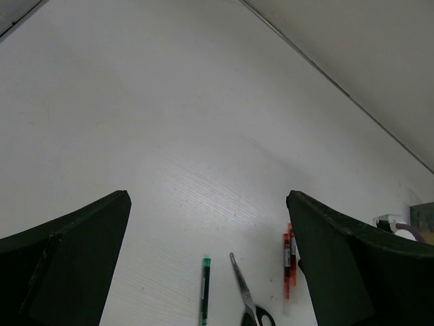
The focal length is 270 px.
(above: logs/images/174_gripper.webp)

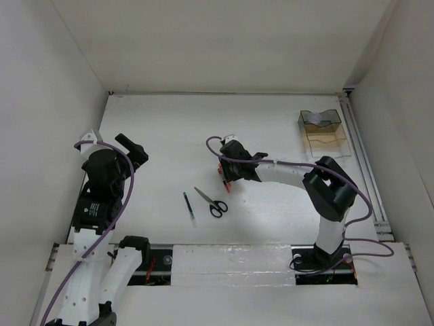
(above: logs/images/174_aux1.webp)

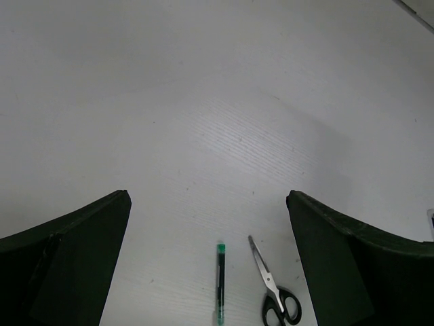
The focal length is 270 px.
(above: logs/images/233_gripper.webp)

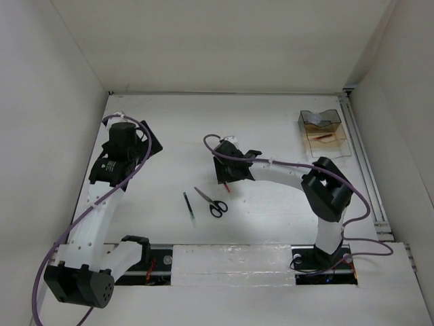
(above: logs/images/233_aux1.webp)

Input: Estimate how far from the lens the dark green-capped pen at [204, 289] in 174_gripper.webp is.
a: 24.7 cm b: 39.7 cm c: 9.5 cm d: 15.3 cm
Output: b
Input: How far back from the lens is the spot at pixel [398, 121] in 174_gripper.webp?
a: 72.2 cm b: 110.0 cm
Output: a
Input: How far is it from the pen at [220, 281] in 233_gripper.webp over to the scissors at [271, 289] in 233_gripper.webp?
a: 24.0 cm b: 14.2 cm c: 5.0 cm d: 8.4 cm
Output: d
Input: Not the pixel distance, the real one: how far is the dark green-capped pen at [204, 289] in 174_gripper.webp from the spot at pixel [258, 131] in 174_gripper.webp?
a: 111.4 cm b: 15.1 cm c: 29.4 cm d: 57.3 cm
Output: c
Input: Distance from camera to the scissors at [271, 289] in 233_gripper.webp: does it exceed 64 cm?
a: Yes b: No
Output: b
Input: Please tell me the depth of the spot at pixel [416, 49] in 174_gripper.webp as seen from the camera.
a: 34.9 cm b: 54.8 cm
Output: b
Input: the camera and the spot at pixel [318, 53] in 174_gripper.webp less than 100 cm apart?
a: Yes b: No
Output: a
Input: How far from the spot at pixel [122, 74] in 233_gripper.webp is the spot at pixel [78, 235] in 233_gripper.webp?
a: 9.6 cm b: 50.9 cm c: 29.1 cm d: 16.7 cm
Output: c
